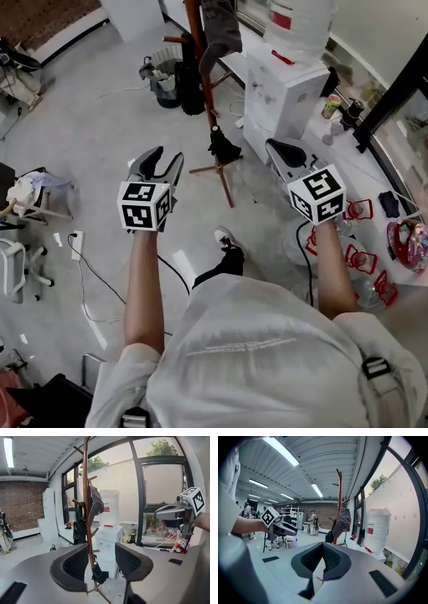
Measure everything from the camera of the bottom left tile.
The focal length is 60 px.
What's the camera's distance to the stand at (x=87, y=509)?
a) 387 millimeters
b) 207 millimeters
a) 387 millimeters
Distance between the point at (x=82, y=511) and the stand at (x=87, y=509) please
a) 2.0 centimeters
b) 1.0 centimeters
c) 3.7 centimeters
c) 3.7 centimeters
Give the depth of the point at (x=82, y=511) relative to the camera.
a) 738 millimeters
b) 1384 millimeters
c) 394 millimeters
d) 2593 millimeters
c) 394 millimeters
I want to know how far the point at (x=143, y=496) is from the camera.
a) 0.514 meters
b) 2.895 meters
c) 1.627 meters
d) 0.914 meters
d) 0.914 meters
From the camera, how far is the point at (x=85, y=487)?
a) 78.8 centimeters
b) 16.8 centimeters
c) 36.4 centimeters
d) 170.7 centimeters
c) 36.4 centimeters
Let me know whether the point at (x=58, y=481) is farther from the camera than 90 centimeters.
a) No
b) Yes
b) Yes
